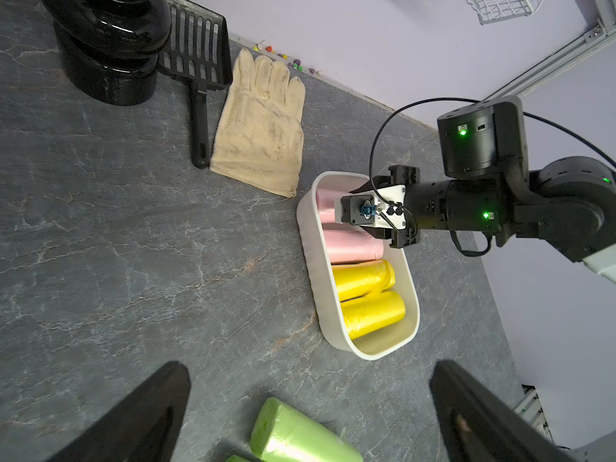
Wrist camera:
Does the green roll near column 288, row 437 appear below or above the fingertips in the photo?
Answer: Below
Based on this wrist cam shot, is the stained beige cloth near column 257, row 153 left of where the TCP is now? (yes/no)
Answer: Yes
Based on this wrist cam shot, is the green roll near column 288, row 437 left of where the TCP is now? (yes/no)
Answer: Yes
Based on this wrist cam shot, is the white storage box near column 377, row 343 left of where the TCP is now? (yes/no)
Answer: No
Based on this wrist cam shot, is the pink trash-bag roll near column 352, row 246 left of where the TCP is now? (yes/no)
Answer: No
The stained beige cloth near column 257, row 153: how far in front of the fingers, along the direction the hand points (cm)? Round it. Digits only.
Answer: 34
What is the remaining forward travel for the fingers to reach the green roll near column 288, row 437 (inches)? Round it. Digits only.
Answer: 3
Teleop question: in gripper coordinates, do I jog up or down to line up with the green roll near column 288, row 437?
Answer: down
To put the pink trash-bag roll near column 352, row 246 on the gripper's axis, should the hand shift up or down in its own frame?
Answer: down
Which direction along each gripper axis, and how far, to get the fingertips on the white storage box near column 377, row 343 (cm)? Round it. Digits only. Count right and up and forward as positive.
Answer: 10, -21, 19
